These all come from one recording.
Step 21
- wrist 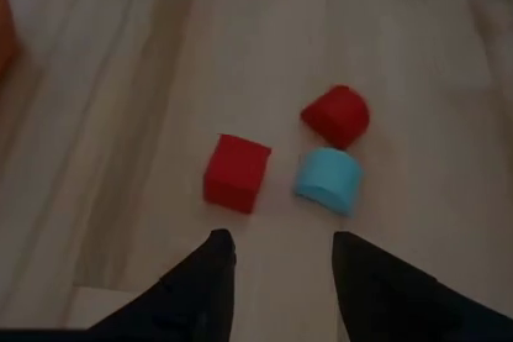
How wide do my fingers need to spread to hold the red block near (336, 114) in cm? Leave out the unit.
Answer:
4
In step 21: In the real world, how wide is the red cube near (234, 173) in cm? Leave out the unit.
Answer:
3
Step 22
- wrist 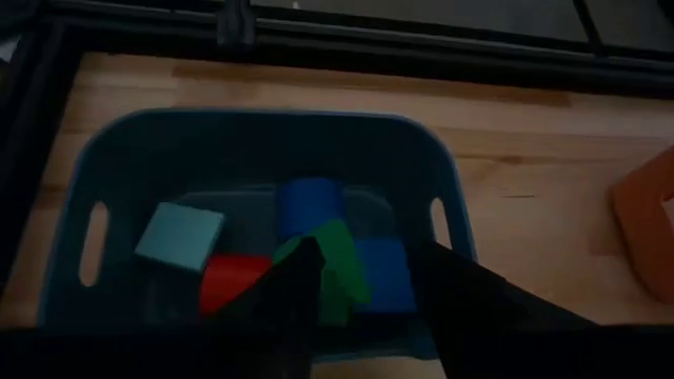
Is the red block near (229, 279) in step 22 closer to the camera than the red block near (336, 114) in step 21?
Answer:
yep
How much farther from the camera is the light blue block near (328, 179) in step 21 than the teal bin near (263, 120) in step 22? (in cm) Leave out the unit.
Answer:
8
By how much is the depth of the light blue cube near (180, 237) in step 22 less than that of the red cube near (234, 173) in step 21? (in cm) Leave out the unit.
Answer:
5
